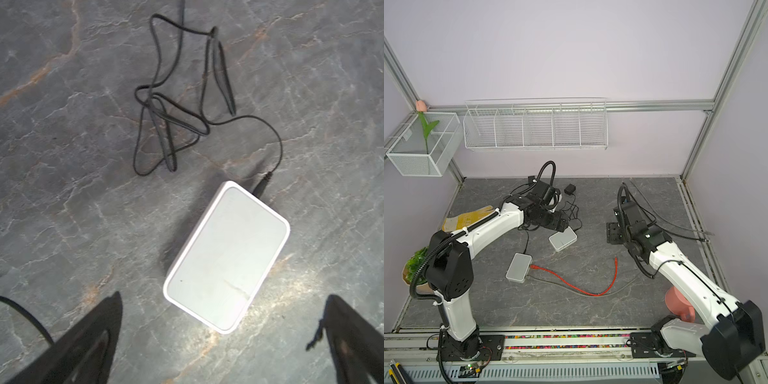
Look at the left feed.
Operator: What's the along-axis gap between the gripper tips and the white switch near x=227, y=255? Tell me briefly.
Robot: 0.080m in the pointing direction.
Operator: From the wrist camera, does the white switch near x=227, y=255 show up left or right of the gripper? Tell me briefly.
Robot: Right, that's it.
